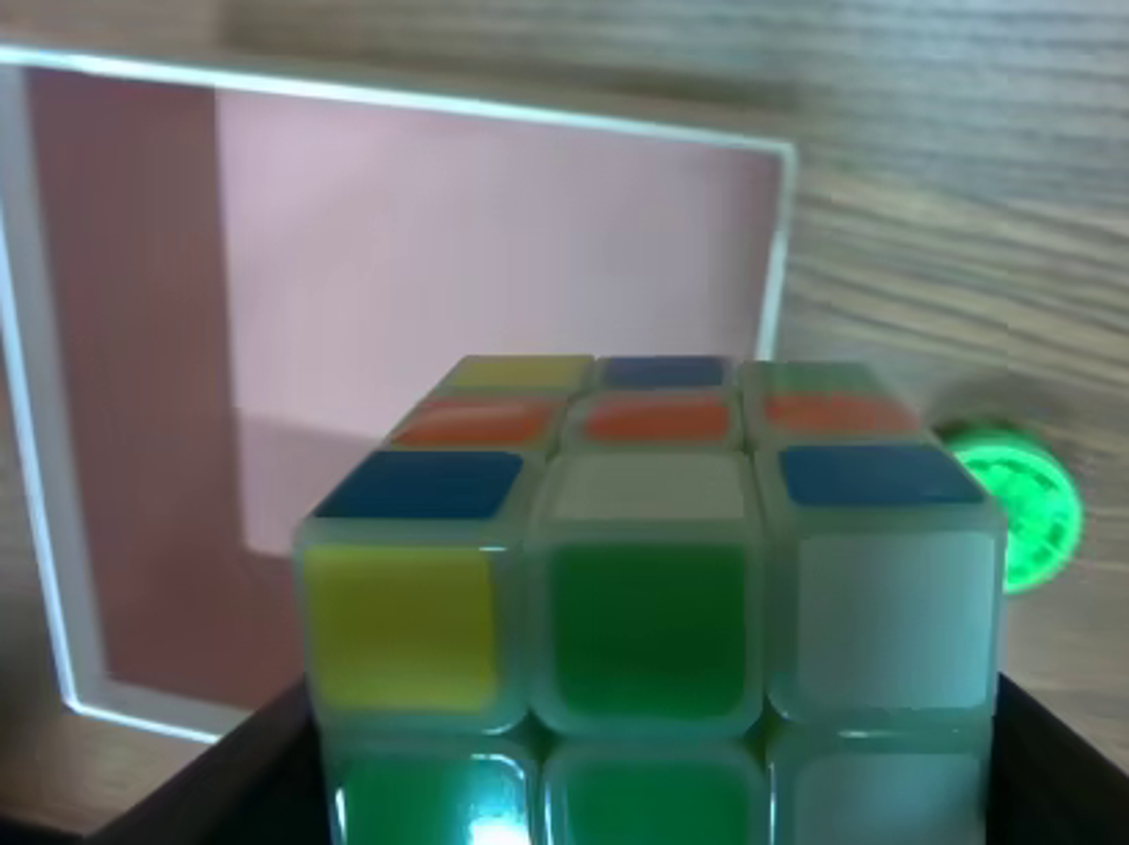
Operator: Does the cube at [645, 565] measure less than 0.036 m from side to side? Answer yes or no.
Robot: yes
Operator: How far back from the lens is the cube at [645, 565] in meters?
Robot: 0.069 m
